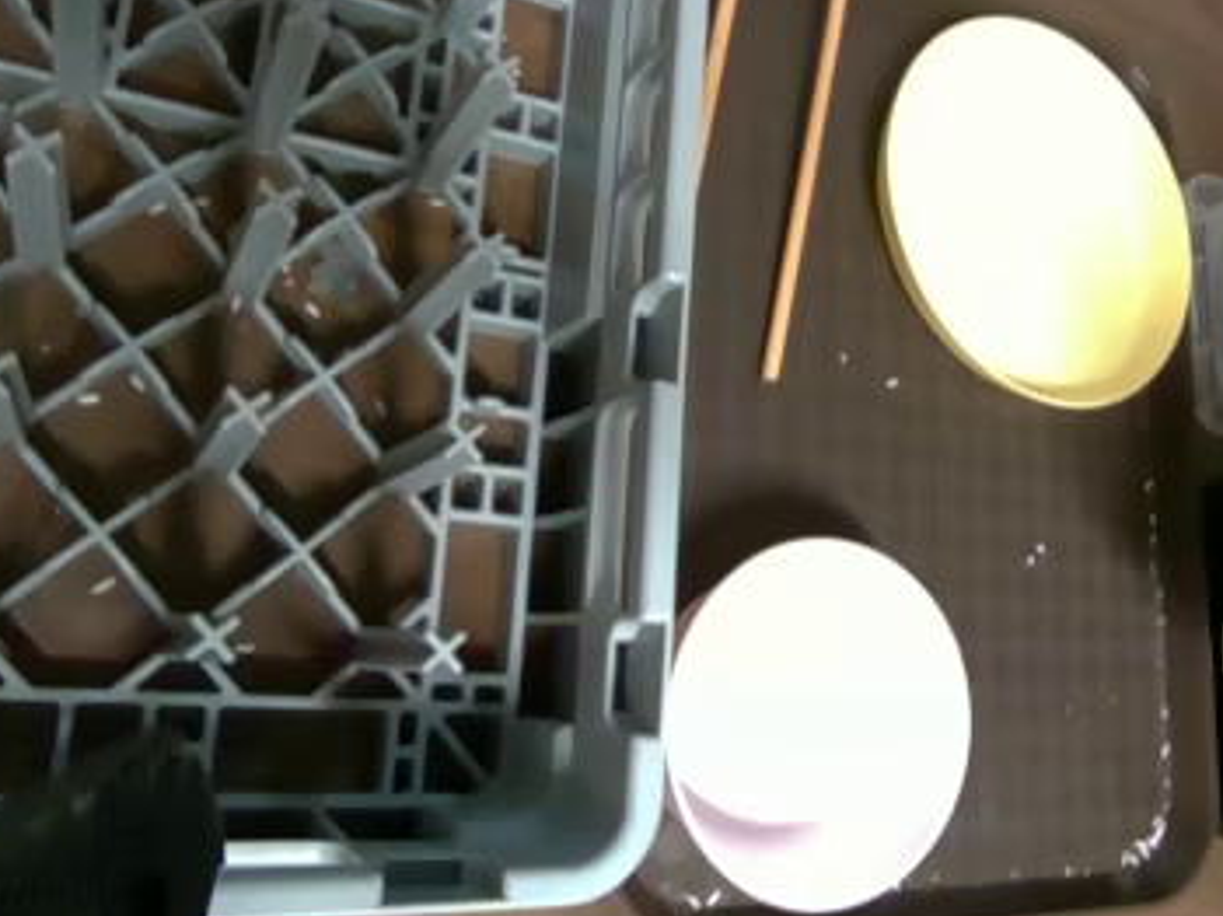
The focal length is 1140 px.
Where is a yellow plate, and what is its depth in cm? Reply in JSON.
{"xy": [1029, 194], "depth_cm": 53.2}
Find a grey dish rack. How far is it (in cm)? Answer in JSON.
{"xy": [158, 68], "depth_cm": 34.8}
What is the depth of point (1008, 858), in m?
0.46
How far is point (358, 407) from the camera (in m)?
0.36
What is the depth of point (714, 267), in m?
0.44
